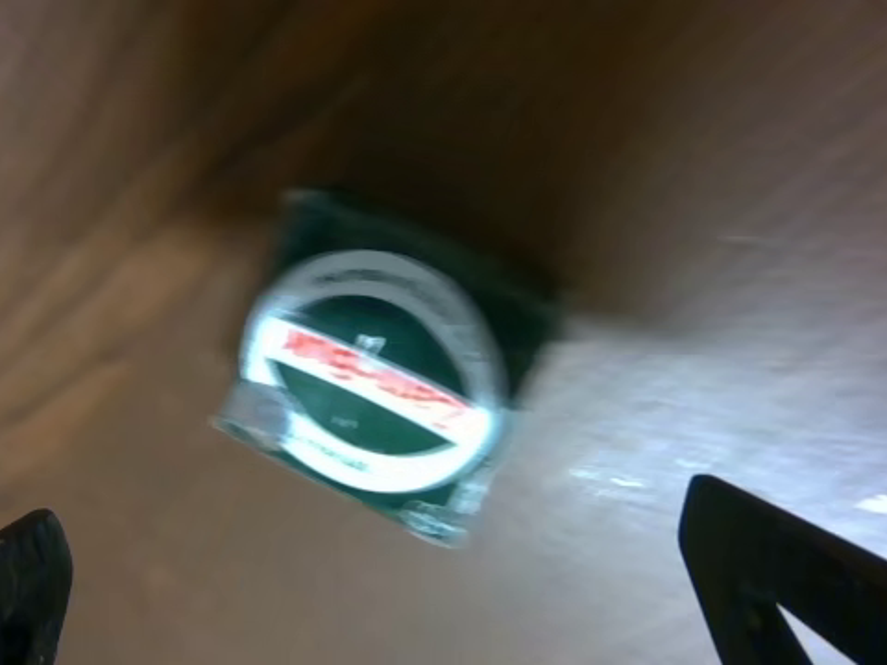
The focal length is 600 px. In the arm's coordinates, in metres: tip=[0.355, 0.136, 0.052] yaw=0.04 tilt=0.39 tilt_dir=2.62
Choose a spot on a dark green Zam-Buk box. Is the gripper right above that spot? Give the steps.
Dark green Zam-Buk box: at (396, 333)
Where the gripper would land: (416, 451)
Error right in the picture ~ -0.005 m
Error up in the picture ~ 0.026 m
Picture right, in the arm's axes = (cos(yaw), sin(yaw)) = (cos(0.04), sin(0.04)) = (0.999, 0.040)
Picture up, in the arm's axes = (-sin(yaw), cos(yaw)) = (-0.040, 0.999)
Move = error right * picture right + error up * picture up = -0.005 * (0.999, 0.040) + 0.026 * (-0.040, 0.999) = (-0.006, 0.026) m
Goal = tip + move = (0.355, 0.136) + (-0.006, 0.026) = (0.349, 0.162) m
Distance to move = sqrt((-0.006)**2 + 0.026**2) = 0.027 m
Lined up (within 0.02 m)? 0.027 >= 0.02, so no
